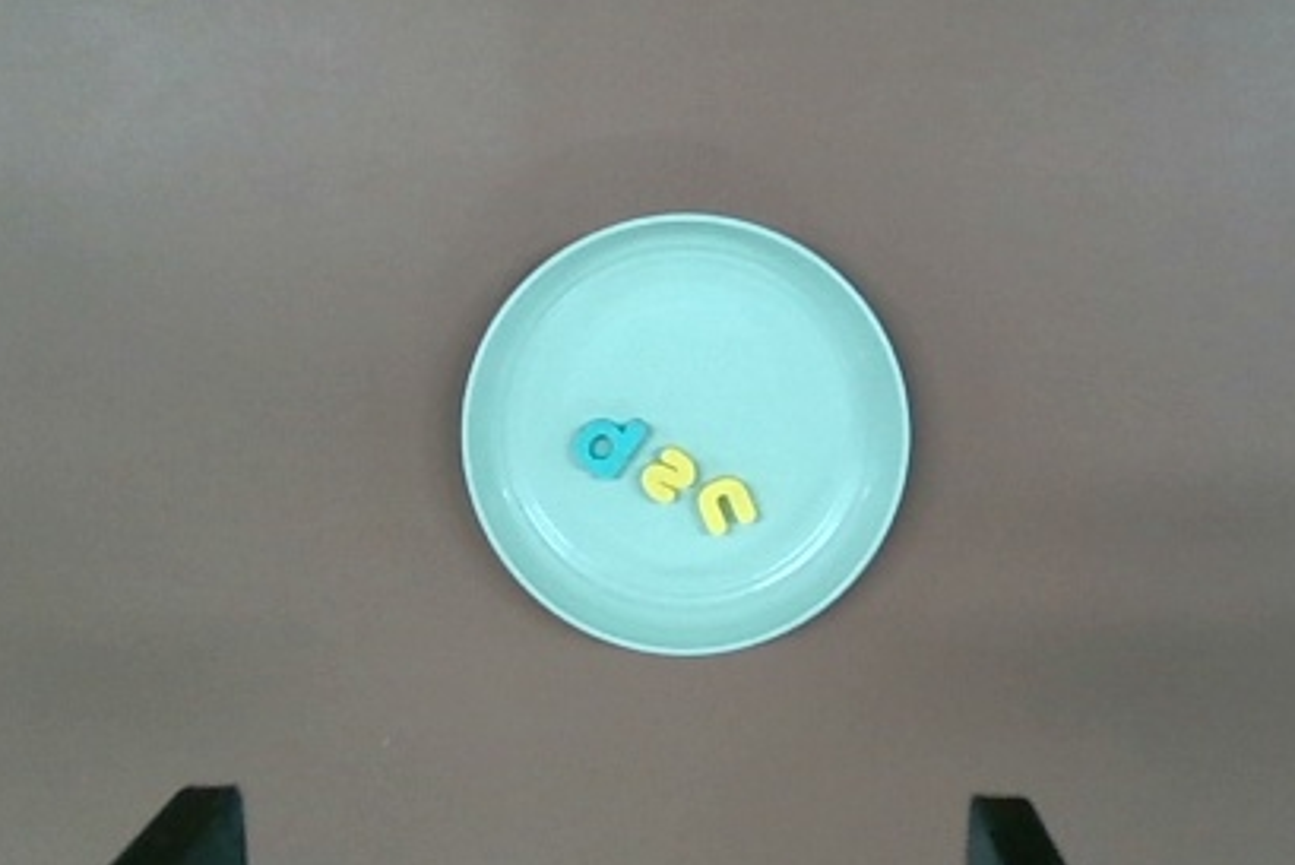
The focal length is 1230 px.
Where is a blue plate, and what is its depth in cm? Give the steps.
Location: (685, 324)
Opposite edges: (463, 435), (910, 435)
Size in pixels = 910 - 463 = 447 px
Real size ≈ 19.9 cm
Distance = focal length × real size / size in pixels = 1230 × 19.9 / 447 = 54.8 cm
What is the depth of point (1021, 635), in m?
0.578
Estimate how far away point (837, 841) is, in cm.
59.4
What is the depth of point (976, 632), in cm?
57.8
